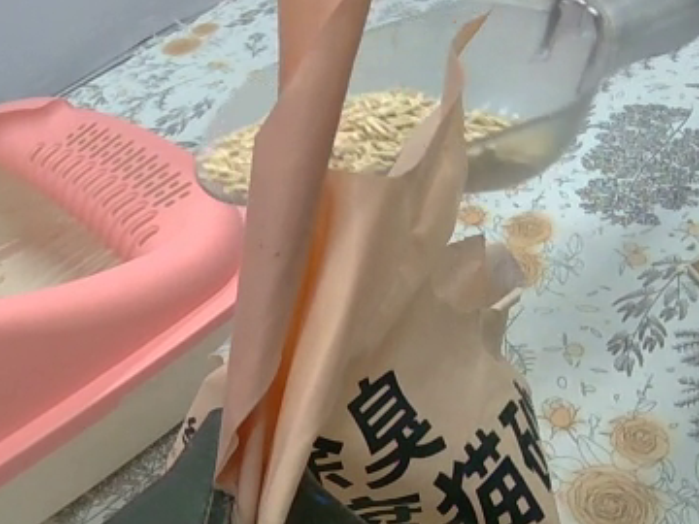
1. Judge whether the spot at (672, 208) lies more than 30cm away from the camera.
Yes
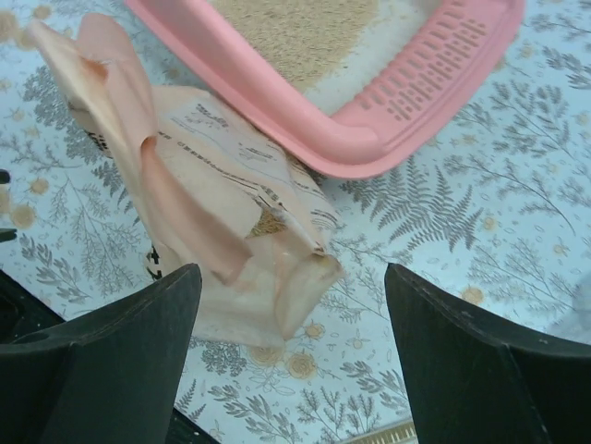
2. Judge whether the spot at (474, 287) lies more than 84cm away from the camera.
No
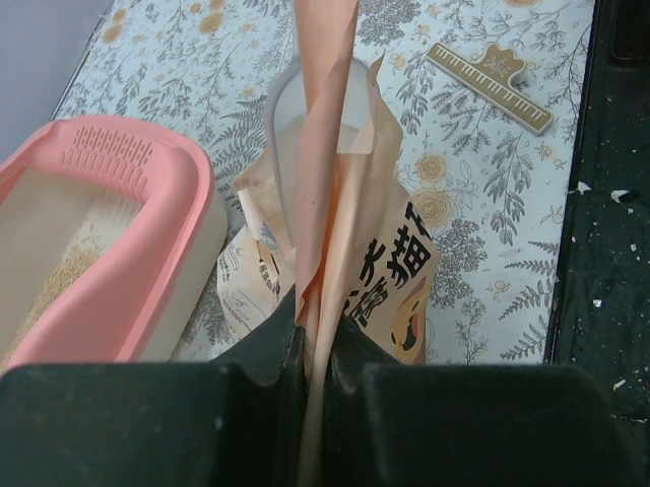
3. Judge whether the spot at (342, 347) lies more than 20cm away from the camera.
No
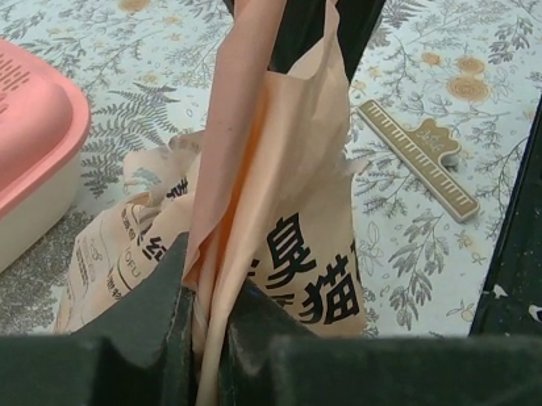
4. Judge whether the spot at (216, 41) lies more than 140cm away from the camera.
No
